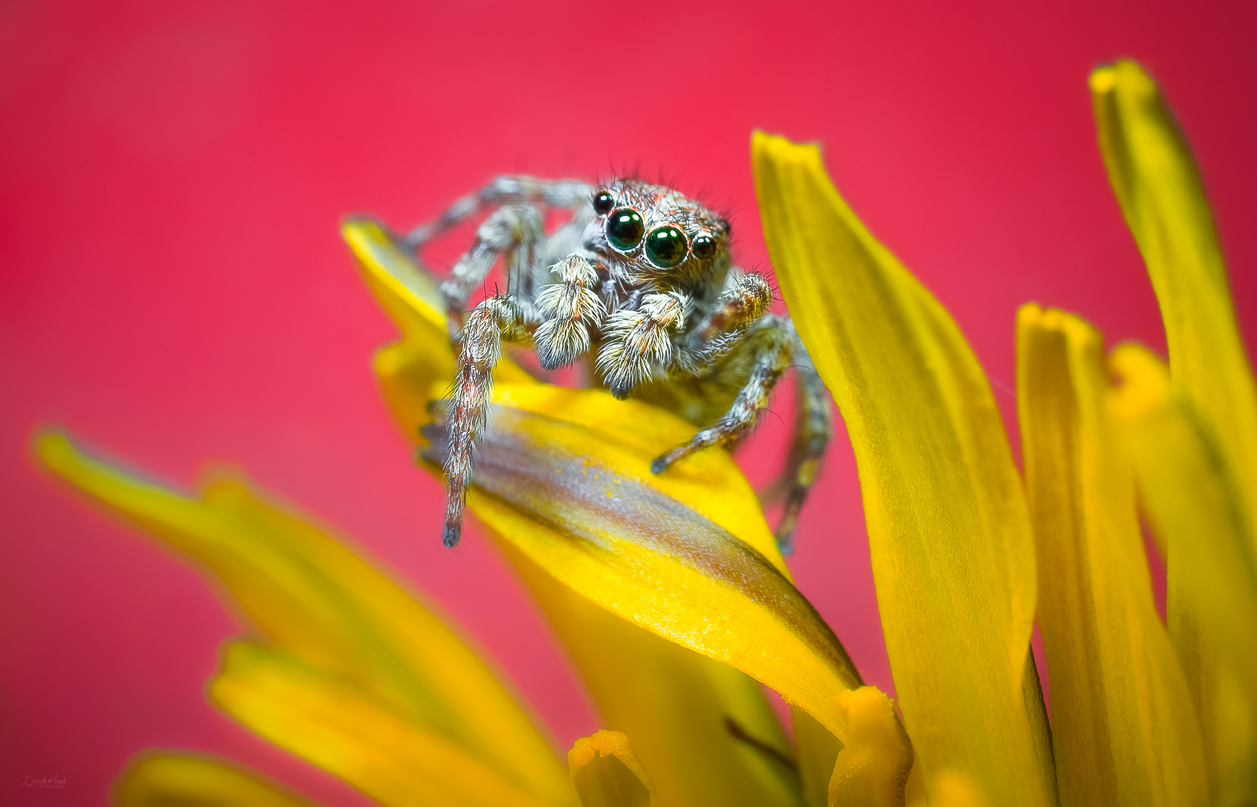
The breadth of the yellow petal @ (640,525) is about 0.3 centimetres.
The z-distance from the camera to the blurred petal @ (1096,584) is 1.9 centimetres.
